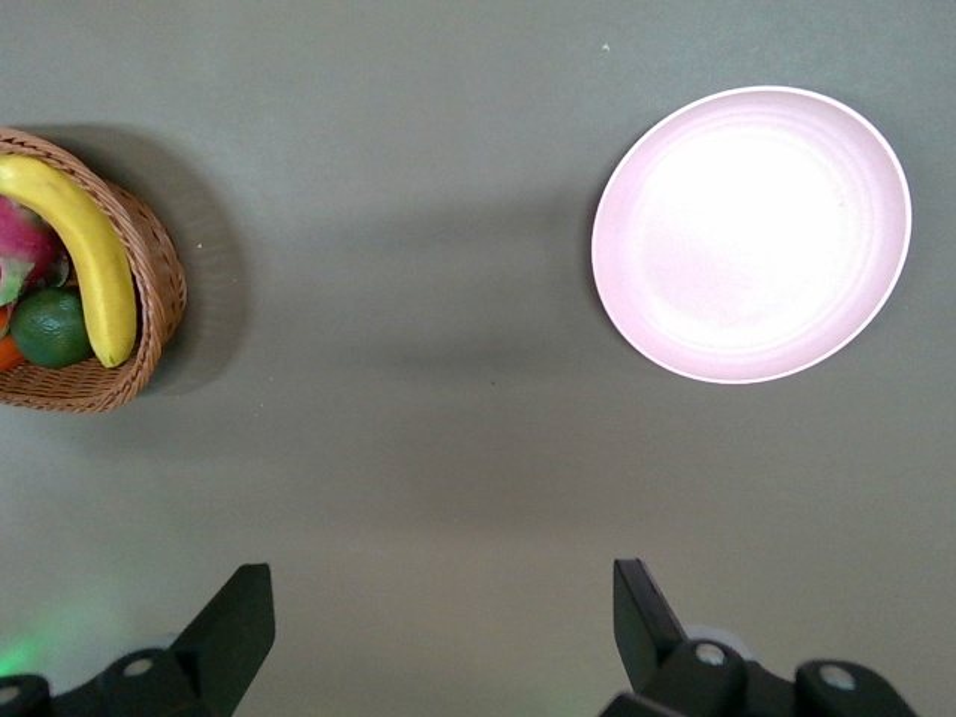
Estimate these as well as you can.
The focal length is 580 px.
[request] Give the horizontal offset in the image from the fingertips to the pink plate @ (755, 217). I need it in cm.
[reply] right: 19.9 cm
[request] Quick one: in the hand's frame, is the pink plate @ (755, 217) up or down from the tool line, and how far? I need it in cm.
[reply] up: 13.0 cm
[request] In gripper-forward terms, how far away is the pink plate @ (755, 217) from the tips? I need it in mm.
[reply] about 243 mm
